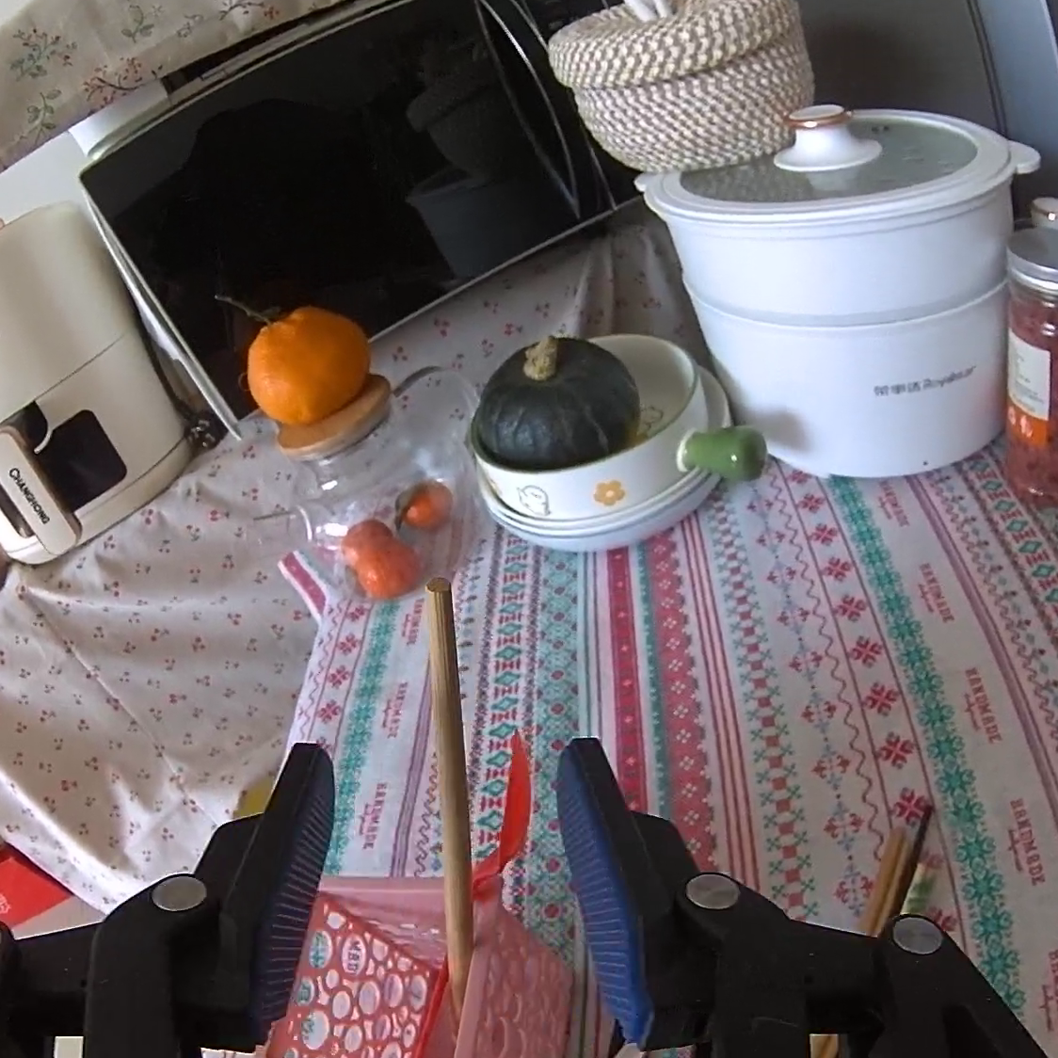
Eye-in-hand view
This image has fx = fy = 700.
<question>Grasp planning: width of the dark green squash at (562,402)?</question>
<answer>10.5cm</answer>
